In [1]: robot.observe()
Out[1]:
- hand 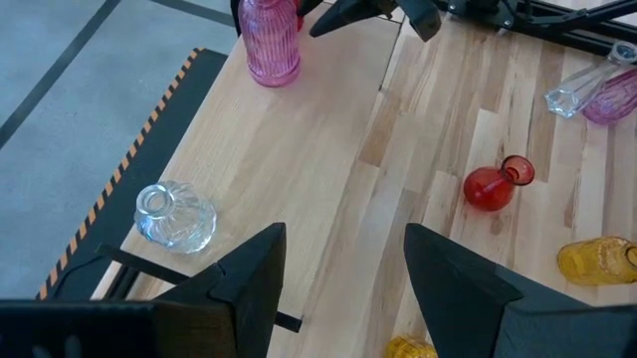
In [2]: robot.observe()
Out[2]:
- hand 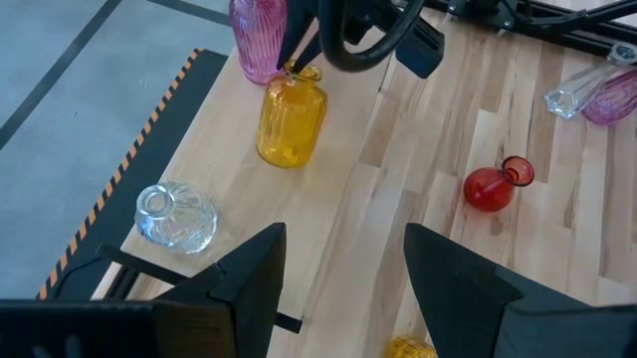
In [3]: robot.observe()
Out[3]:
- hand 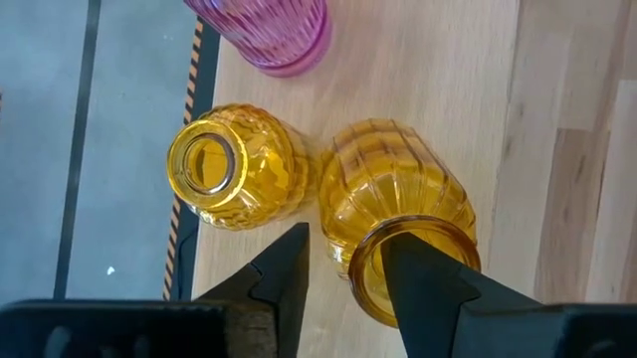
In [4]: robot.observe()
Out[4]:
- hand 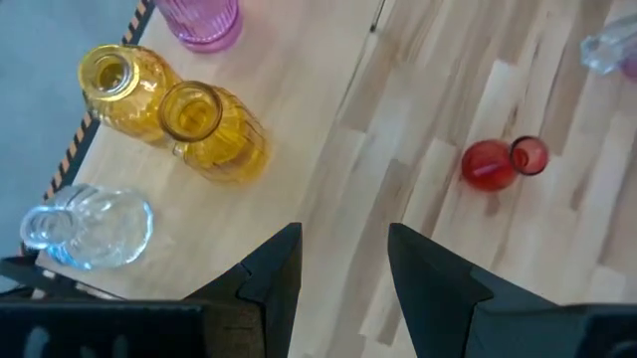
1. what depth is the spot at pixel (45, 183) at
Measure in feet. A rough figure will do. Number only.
4
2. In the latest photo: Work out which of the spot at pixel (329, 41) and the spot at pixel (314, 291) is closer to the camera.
spot at pixel (329, 41)
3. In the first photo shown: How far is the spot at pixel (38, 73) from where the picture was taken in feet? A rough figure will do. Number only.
5
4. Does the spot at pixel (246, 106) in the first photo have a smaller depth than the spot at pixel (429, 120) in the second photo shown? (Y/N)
Y
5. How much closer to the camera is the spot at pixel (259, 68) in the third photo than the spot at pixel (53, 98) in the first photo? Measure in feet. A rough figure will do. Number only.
4
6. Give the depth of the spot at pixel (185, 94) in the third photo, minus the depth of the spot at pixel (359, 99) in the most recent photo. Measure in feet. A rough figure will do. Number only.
3
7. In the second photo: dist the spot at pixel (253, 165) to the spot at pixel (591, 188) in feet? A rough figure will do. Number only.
2
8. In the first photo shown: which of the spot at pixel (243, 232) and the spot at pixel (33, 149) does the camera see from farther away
spot at pixel (33, 149)
